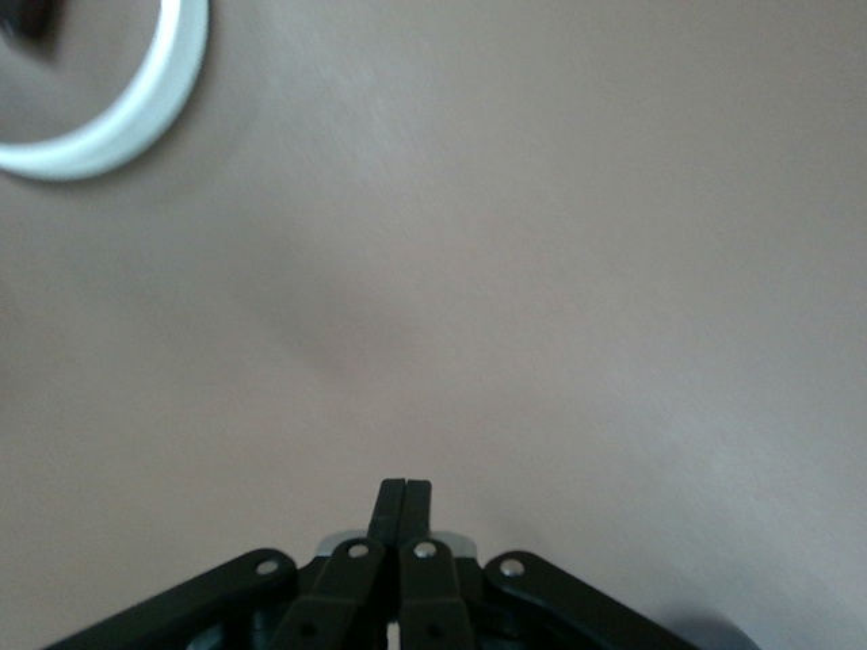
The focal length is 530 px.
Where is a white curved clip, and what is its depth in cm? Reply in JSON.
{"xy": [142, 114], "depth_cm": 24.5}
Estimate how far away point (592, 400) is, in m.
0.254
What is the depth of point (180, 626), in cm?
9.2
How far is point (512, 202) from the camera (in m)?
0.249
